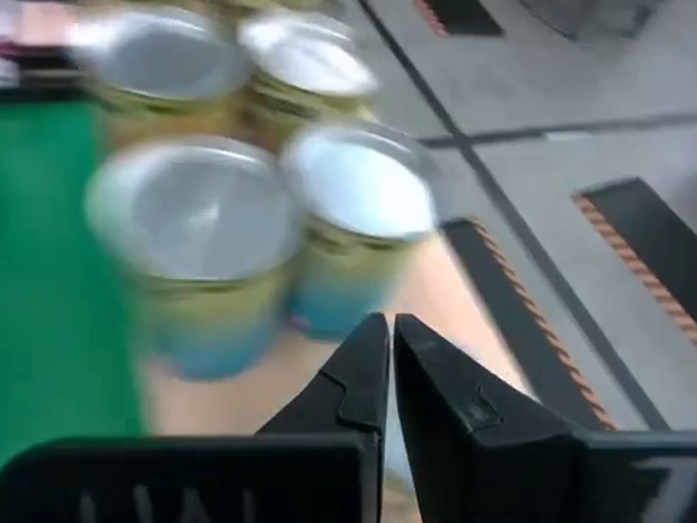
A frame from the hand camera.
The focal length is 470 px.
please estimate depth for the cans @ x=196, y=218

I'd say 164 millimeters.

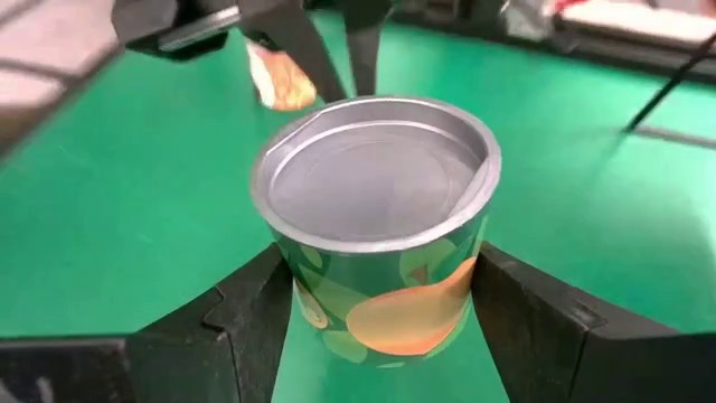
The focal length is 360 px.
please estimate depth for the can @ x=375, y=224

I'd say 91 millimeters.

